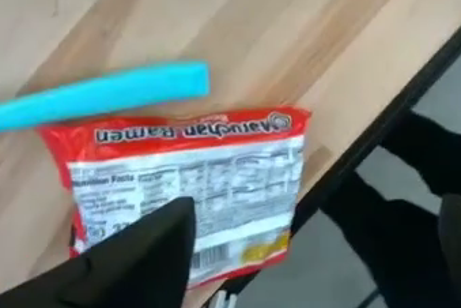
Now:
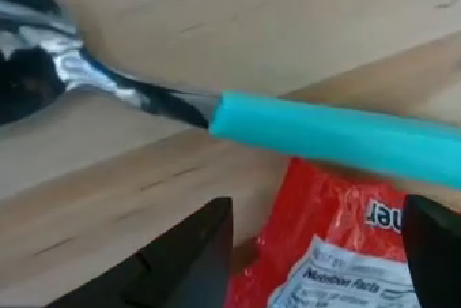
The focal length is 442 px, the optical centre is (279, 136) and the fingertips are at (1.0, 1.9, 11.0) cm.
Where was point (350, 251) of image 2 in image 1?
[92, 162]
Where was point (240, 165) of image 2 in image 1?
[29, 146]
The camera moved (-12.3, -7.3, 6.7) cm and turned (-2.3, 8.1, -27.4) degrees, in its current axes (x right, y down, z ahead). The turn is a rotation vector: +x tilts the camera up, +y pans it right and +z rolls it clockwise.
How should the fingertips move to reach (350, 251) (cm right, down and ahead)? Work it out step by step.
In image 1: (92, 162)
Lens distortion: small
With the camera's turn undone = (92, 162) rotated by (2.3, -8.1, 27.4) degrees = (29, 35)
Parallax in x = 29 - 350 = -321 px
Pixels from centre = 29 - 279 = -250 px
Depth = (focal length · move right - pixels from centre · move ahead) / parallax = (442 · (-12.3) - (-250) · 6.7) / (-321) = (-5436.6 - (-1675)) / (-321) = -3761.6 / (-321) = 11.7 cm
Right of the camera = (x - centre x) · depth / focal length = (350 - 279) · 11.7 / 442 = 1.9 cm
Down from the camera = (y - centre y) · depth / focal length = (251 - 136) · 11.7 / 442 = 3.0 cm
Offset = (right, down, depth) - fingertips = (1.9, 3.0, 11.7) - (1.0, 1.9, 11.0) = (0.9, 1.1, 0.7) cm
Would the fingertips close on that exact spot? maybe
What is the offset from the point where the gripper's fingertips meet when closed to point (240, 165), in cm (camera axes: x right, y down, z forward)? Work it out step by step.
In image 1: (29, 146)
Lens distortion: small
With the camera's turn undone = (29, 146) rotated by (2.3, -8.1, 27.4) degrees = (-29, -15)
Parallax in x = -29 - 240 = -269 px
Pixels from centre = -29 - 279 = -308 px
Depth = (focal length · move right - pixels from centre · move ahead) / parallax = (442 · (-12.3) - (-308) · 6.7) / (-269) = (-5436.6 - (-2063.6)) / (-269) = -3373 / (-269) = 12.5 cm
Right of the camera = (x - centre x) · depth / focal length = (240 - 279) · 12.5 / 442 = -1.1 cm
Down from the camera = (y - centre y) · depth / focal length = (165 - 136) · 12.5 / 442 = 0.8 cm
Offset = (right, down, depth) - fingertips = (-1.1, 0.8, 12.5) - (1.0, 1.9, 11.0) = (-2.1, -1.1, 1.5) cm
Would the fingertips close on that exact spot? no
